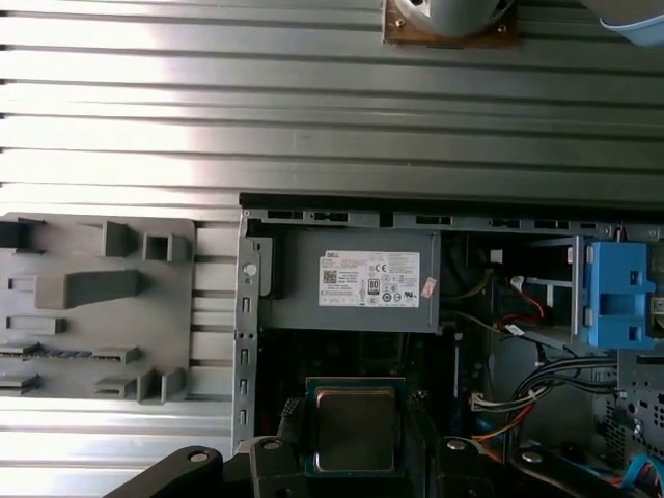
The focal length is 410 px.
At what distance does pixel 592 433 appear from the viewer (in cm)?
48.3

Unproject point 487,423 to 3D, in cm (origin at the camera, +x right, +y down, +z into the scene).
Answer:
(16.6, 17.9, 43.3)

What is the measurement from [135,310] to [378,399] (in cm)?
39.4

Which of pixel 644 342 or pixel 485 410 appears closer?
pixel 644 342

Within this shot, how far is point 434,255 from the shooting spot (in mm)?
321

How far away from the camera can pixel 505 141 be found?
485mm

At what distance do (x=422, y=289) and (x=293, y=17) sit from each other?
14.43 inches

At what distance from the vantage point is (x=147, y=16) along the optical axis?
18.84 inches

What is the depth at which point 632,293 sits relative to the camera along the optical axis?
0.311m

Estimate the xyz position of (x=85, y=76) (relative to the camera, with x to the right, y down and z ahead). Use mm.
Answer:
(-287, -209, 476)

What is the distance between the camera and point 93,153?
1.559 ft

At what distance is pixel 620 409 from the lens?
0.449 meters

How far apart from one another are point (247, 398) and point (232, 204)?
0.246m

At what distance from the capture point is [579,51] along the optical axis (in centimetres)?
48.8

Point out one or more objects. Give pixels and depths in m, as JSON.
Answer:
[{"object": "grey power-supply box", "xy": [358, 280], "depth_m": 0.319}, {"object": "cpu", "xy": [356, 429], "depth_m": 0.151}]

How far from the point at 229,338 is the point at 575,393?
41.3cm

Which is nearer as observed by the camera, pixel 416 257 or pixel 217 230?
pixel 416 257

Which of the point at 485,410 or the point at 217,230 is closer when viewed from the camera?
the point at 485,410
